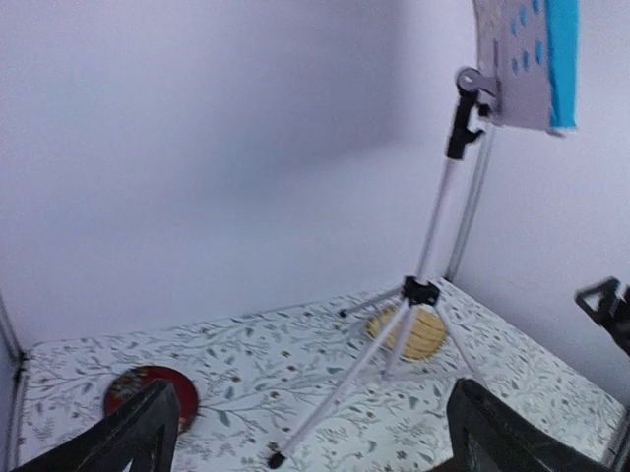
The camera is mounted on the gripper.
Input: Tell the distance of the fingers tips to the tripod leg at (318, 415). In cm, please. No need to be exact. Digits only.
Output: 38
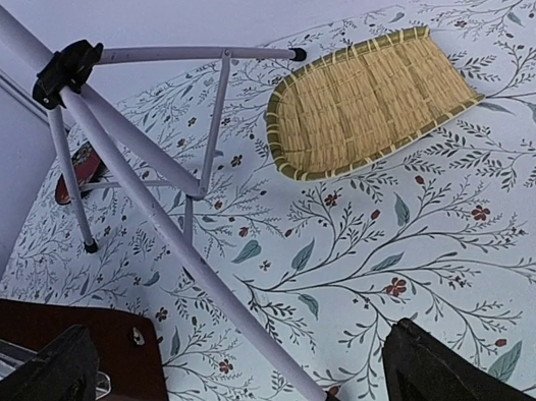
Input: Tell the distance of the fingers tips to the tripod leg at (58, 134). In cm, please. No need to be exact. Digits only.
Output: 26
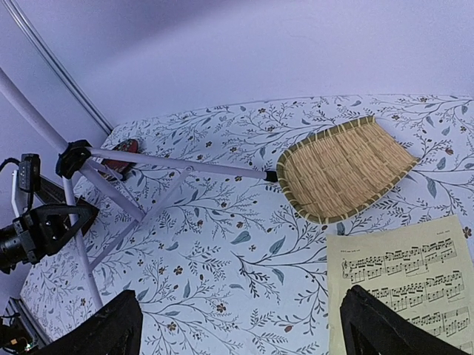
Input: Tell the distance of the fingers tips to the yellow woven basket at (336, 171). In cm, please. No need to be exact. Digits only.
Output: 34
